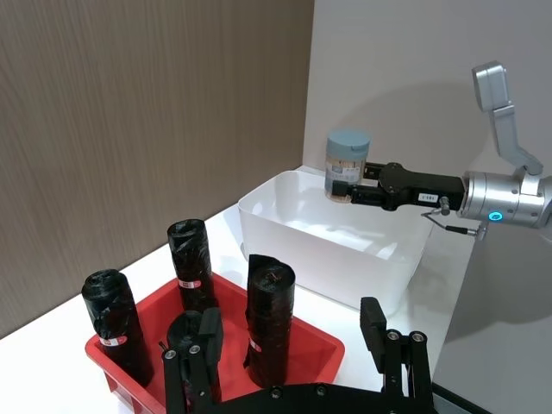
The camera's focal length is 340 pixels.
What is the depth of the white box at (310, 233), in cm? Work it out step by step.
Real size ≈ 27.4 cm
Endpoints: (240, 211), (416, 266)
Size in the image = √((416 - 240)² + (266 - 211)²) = 184 px
Depth = focal length · real size / size in the image = 340 · 27.4 / 184 = 50.6 cm
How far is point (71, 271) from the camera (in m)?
0.512
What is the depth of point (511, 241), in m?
0.773
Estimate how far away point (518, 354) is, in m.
0.872
